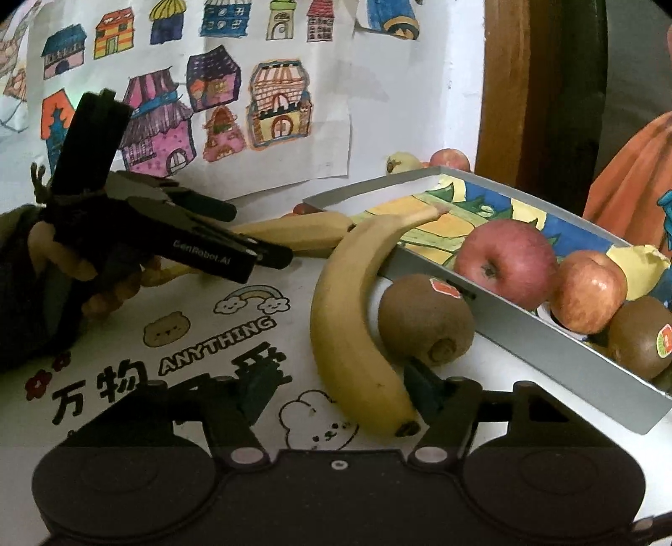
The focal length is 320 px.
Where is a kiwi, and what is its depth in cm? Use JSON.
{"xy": [425, 321], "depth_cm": 15.8}
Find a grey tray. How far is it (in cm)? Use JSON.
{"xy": [600, 389], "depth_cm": 13.1}
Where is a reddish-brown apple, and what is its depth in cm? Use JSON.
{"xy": [451, 158], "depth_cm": 43.2}
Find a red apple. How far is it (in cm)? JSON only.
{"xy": [505, 256], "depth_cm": 17.2}
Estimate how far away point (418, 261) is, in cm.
21.2
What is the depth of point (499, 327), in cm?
18.0
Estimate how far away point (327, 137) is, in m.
0.364
